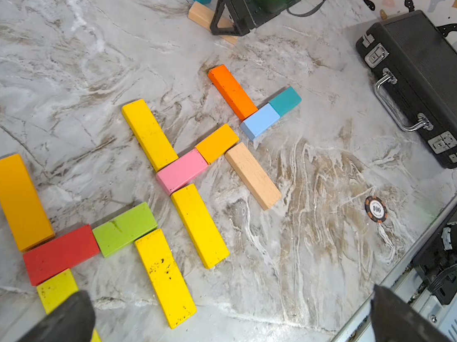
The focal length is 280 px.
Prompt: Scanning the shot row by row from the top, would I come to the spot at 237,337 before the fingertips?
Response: No.

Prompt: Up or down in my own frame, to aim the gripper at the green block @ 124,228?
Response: For pointing at the green block @ 124,228, the required vertical shift in the gripper's own frame is down.

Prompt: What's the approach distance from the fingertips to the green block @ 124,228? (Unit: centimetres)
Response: I'd say 16.6 centimetres.

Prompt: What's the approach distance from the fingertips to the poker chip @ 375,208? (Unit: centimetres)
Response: I'd say 29.0 centimetres.

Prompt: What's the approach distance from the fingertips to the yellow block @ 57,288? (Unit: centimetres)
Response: I'd say 11.3 centimetres.

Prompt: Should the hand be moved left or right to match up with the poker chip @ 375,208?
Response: Right for the poker chip @ 375,208.

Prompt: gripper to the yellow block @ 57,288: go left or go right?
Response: Left, I think.

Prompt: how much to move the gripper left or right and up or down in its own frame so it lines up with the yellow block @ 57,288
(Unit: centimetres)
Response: Move the gripper 16.1 centimetres left and 14.1 centimetres down.

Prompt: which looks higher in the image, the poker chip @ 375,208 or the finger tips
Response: The poker chip @ 375,208 is higher in the image.

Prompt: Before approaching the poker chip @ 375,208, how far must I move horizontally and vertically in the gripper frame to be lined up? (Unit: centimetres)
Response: The alignment correction needed for the poker chip @ 375,208 in the tool frame is 22.9 centimetres right and 19.7 centimetres down.

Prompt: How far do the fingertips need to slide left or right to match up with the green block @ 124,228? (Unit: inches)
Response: Estimate: 4.5 inches left.

